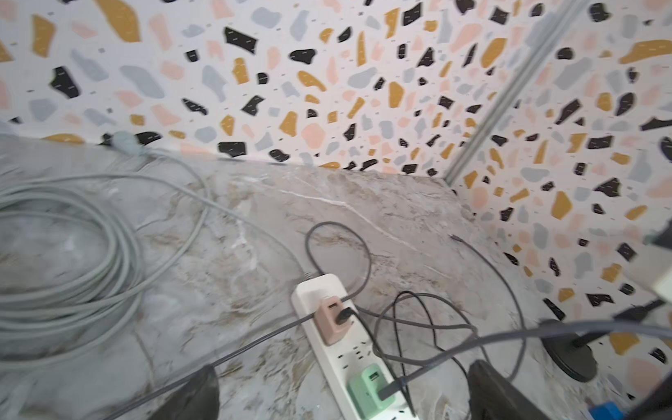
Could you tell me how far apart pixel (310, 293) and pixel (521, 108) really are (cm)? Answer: 73.2 cm
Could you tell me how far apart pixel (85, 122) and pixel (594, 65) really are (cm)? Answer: 99.5 cm
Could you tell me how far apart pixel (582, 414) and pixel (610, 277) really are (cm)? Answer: 29.4 cm
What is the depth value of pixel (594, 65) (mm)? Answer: 613 mm
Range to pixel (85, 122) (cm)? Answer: 44.1 cm
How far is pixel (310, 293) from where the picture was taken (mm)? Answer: 386 mm
